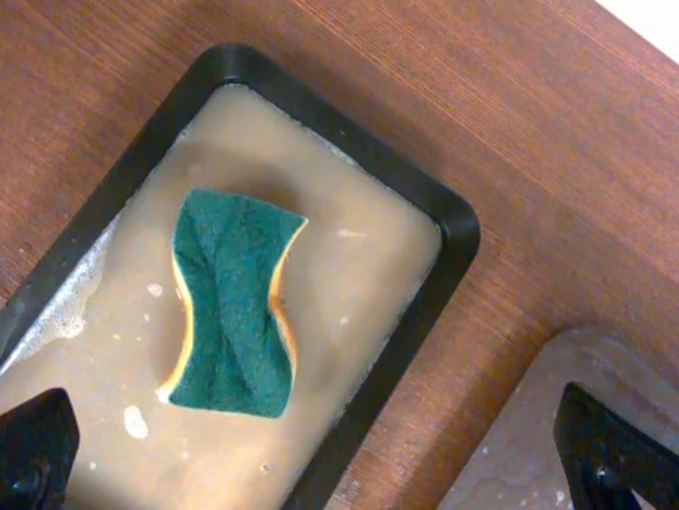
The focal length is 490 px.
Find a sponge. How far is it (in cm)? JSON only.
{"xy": [236, 232], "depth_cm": 26.1}
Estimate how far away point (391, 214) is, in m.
0.307
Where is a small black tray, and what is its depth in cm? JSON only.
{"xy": [230, 63], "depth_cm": 27.8}
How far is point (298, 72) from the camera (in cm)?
31.4
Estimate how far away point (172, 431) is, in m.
0.273
